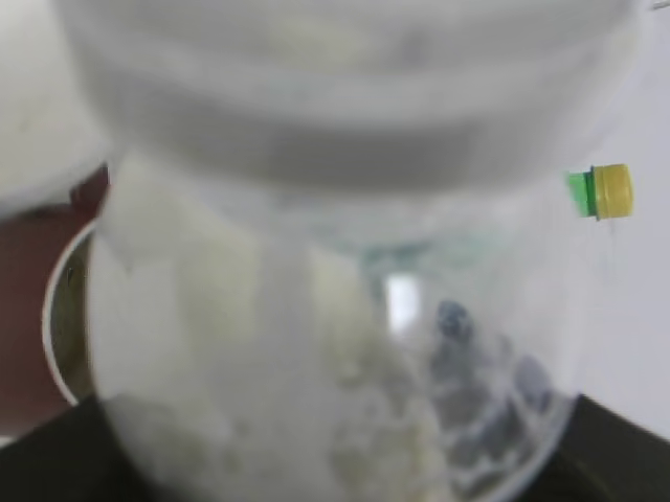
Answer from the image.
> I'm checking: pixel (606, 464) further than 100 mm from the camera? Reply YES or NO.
NO
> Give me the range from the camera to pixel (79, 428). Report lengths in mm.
Approximately 72 mm
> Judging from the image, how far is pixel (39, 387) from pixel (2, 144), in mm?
Approximately 100 mm
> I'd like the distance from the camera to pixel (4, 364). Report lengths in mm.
Approximately 149 mm
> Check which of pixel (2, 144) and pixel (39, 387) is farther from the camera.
Pixel (2, 144)
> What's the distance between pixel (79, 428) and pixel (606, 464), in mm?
Approximately 70 mm
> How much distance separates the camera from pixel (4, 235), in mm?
Approximately 170 mm
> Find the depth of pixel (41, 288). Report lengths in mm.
Approximately 153 mm
